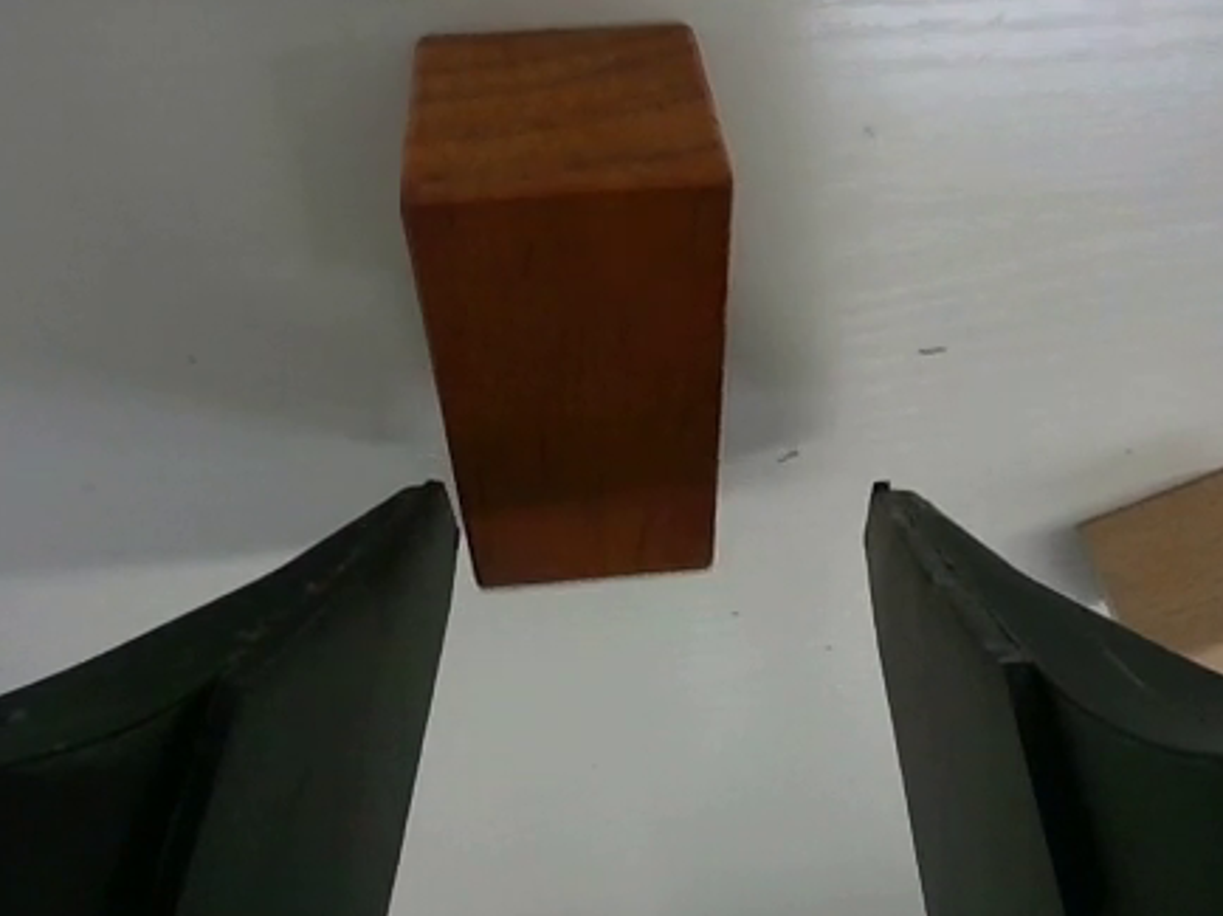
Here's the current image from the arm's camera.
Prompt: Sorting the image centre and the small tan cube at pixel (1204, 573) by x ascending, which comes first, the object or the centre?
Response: the centre

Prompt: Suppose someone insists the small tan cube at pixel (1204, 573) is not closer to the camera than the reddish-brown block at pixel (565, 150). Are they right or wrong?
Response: right

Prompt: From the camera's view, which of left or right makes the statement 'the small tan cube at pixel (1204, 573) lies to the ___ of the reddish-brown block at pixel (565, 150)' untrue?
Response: left

